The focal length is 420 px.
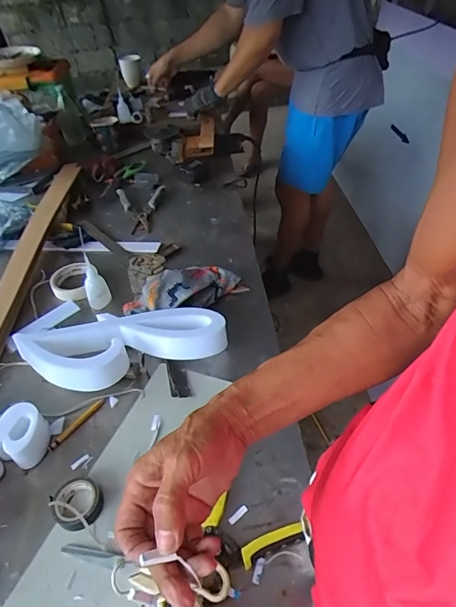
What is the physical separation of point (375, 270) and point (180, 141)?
107.7 centimetres

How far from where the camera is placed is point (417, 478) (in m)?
0.268

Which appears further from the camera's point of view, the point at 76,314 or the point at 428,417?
the point at 76,314

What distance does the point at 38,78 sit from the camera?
1.289 meters

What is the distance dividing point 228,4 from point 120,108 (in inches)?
20.55

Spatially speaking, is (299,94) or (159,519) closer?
(159,519)

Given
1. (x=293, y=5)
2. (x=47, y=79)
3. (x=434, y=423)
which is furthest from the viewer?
(x=47, y=79)

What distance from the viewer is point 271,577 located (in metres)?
0.451

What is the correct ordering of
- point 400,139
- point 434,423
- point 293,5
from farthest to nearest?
point 400,139, point 293,5, point 434,423

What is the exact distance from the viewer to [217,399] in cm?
37.6

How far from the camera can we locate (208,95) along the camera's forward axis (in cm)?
137.3

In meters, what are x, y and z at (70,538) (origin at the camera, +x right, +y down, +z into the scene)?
(-0.181, 0.271, 0.486)

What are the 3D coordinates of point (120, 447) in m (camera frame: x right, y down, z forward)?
(-0.143, 0.192, 0.563)

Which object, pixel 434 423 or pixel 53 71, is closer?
pixel 434 423

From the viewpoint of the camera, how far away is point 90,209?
1023 millimetres

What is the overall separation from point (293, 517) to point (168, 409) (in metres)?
0.221

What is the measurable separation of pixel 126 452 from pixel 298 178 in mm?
1165

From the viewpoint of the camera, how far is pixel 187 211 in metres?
1.031

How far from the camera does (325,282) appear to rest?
1.939m

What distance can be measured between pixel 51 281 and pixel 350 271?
1427mm

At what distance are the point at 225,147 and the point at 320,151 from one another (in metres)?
0.359

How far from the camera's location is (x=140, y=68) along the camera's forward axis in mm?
1775

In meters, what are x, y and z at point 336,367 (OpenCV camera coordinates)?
(0.103, 0.060, 0.401)
